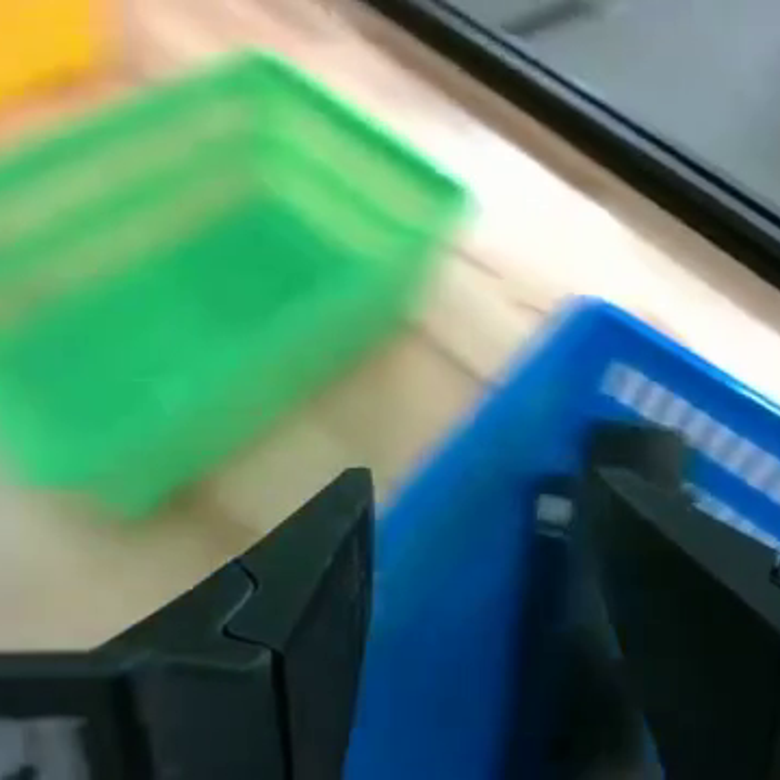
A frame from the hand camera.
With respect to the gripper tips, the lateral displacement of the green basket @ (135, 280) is 12.1 centimeters left.
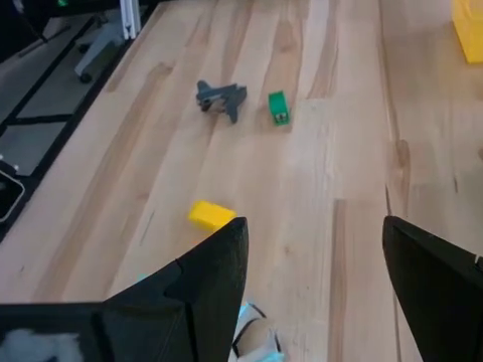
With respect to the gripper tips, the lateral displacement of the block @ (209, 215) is 7.7 centimeters left.
